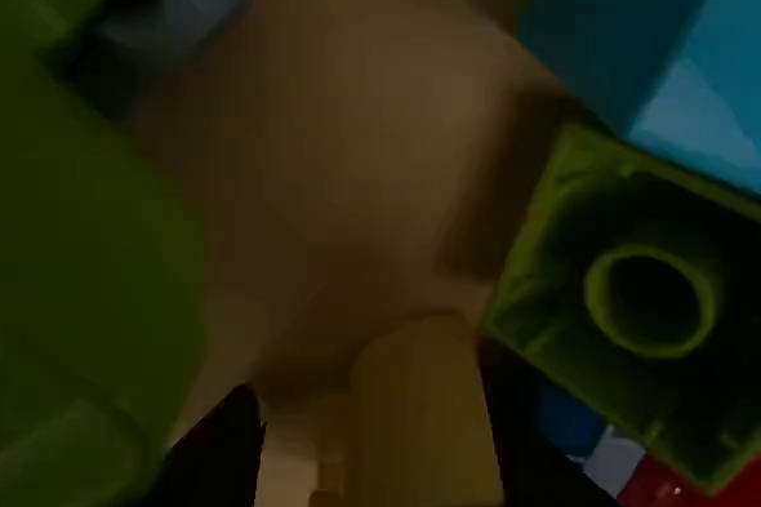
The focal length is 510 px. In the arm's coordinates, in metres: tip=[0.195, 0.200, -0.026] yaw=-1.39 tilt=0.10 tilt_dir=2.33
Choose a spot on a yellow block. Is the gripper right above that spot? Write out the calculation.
Yellow block: pixel (424, 428)
Going straight down, the gripper lands at: (361, 408)
Gap right in the picture ≈ 0.010 m
Gap up in the picture ≈ 0.021 m, after correcting for the viewing angle (in raw pixels, the point is below the landing spot)
Picture right, in the arm's axes = (cos(yaw), sin(yaw)) = (cos(-1.39), sin(-1.39)) = (0.180, -0.984)
Picture up, in the arm's axes = (-sin(yaw), cos(yaw)) = (0.984, 0.180)
Move = gap right × picture right + gap up × picture up = 0.010 × (0.180, -0.984) + 0.021 × (0.984, 0.180) = (0.022, -0.006) m
Goal = tip + move = (0.195, 0.200) + (0.022, -0.006) = (0.217, 0.194) m
Length of the move = √(0.022² + (-0.006)²) = 0.023 m
Lined up (within 0.02 m)? 0.023 ≥ 0.02, so no
